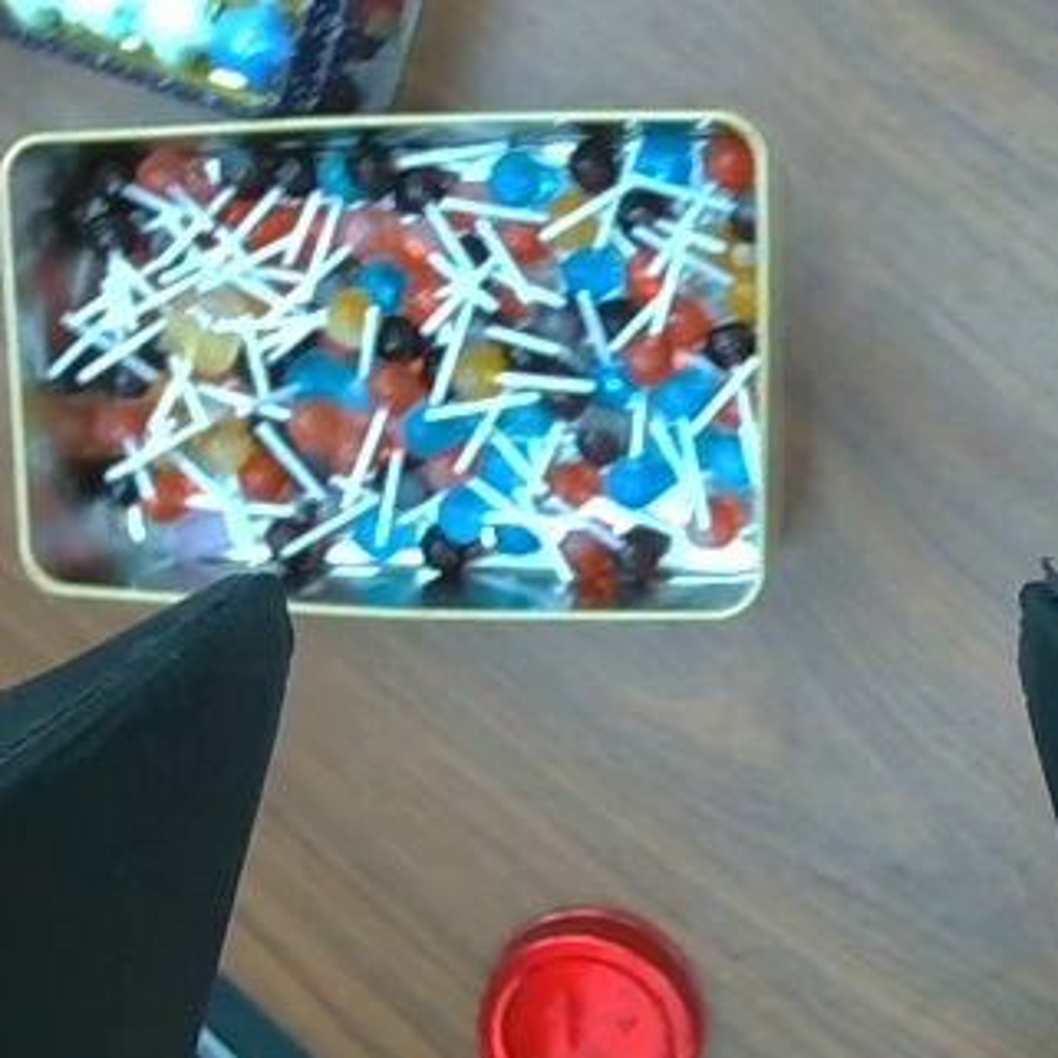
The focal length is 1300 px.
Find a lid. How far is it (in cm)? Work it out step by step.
Pixel: (591, 1023)
Edges: (479, 1023), (700, 1023)
Span in the image = 700 - 479 = 221 px
Physical span: about 6.2 cm
Depth = focal length * physical span / span in the image = 1300 * 6.2 / 221 = 36.5 cm
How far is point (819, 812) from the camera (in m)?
0.352
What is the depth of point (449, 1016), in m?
0.378
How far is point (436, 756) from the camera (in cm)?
36.9
